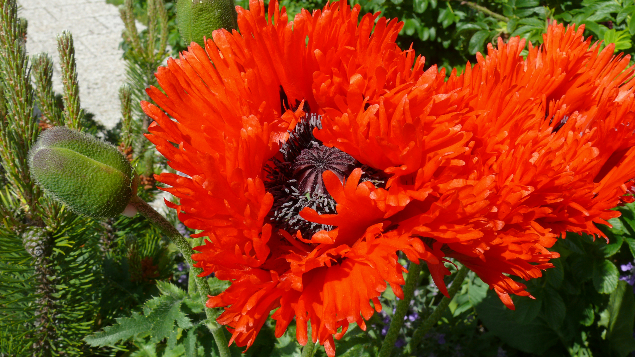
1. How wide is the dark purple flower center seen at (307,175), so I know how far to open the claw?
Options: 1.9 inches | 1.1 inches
1.9 inches
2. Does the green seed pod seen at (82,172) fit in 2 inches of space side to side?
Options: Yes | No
Yes
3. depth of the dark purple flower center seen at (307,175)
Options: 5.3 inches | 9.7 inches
9.7 inches
